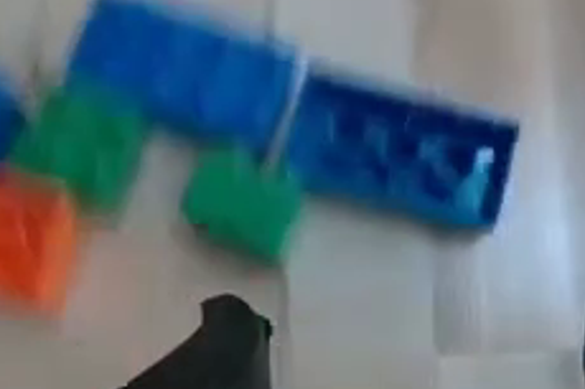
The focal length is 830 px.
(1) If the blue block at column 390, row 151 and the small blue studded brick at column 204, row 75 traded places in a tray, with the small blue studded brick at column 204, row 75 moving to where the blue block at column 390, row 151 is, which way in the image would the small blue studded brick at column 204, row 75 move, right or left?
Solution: Right.
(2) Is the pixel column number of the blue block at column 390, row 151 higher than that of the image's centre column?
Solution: Yes.
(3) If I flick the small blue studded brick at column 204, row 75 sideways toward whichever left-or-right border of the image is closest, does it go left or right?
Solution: Left.
